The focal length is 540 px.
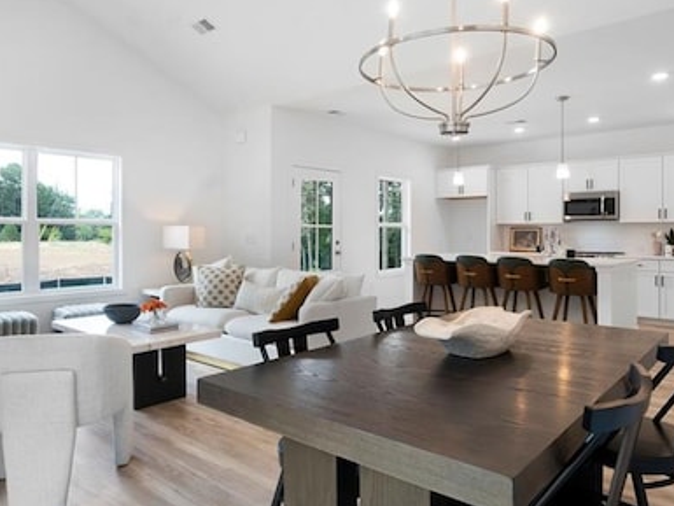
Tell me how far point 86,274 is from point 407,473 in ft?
17.8

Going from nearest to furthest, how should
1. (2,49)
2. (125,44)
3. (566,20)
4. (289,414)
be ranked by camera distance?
(289,414) → (566,20) → (2,49) → (125,44)

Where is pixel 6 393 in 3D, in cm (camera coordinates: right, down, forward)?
(-143, 60, 232)

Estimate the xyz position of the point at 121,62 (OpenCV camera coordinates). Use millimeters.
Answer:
(-2380, -2109, 5911)

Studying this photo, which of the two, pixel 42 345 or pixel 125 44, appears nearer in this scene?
pixel 42 345

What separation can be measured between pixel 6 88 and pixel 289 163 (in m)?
3.02

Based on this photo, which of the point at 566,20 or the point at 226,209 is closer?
the point at 566,20

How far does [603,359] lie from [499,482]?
1169 millimetres

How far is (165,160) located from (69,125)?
112 cm

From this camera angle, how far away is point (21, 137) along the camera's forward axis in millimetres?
5199

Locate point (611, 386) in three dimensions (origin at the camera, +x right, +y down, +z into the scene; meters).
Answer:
(0.85, 0.41, 1.68)

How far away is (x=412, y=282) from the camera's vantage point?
645 cm

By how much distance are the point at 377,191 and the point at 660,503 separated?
5.84 m

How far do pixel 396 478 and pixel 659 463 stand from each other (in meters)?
1.08

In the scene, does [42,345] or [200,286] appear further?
[200,286]

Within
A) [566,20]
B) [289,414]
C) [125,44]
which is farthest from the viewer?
[125,44]

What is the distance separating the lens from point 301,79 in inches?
223

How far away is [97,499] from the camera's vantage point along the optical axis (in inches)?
98.0

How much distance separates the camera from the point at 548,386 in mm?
1673

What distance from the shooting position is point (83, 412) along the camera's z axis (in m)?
2.49

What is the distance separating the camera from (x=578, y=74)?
5.11m

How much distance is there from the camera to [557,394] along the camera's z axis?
158cm

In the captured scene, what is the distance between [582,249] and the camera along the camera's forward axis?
26.1ft
